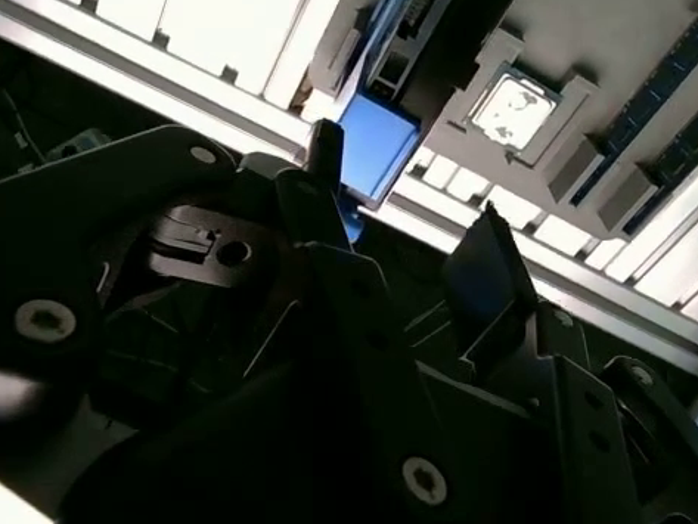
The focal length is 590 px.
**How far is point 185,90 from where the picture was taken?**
32.4 cm from the camera.

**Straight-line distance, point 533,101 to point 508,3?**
~16.0 cm

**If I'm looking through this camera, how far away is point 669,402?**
I'd estimate 11.3 cm.

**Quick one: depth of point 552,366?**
10.1 cm, roughly.

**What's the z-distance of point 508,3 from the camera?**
Depth: 14.2 cm.

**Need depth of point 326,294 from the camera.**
Depth: 8.5 cm.

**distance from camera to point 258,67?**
Maybe 31.2 cm.

